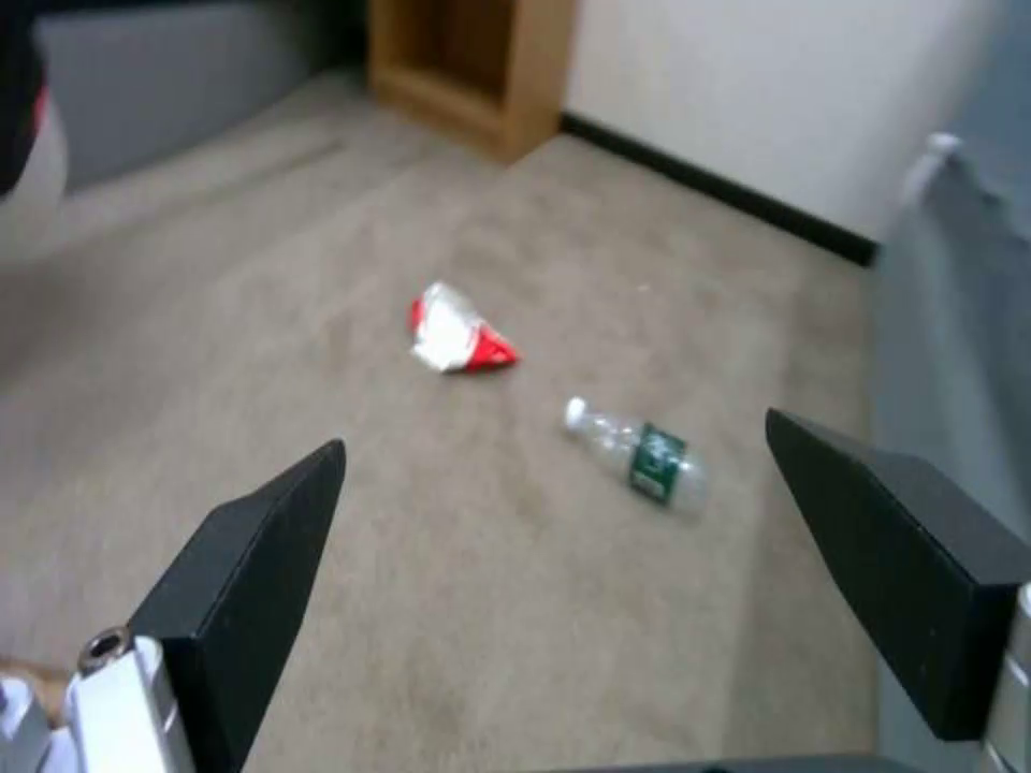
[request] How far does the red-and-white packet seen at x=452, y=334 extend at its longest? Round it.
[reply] It measures roughly 13 cm.
